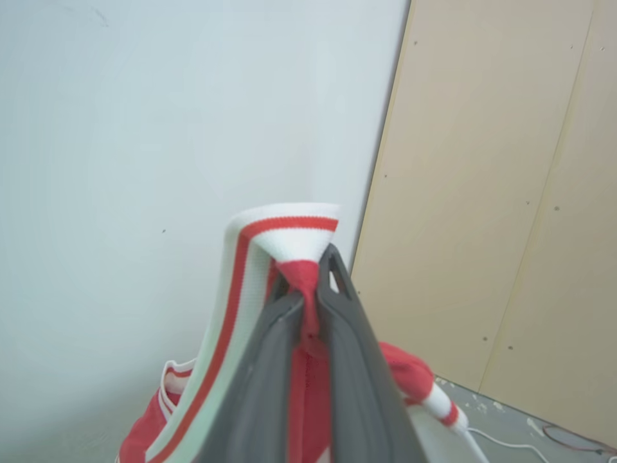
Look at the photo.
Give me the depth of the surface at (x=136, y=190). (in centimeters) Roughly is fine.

Depth: 52cm.

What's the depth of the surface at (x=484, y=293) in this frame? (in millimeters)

Roughly 845mm from the viewpoint.

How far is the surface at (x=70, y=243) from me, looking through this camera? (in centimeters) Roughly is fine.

45cm, roughly.

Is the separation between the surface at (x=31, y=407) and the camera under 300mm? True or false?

False.

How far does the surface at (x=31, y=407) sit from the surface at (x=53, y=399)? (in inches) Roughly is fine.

About 1in.

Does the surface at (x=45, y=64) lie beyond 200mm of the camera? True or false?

True.

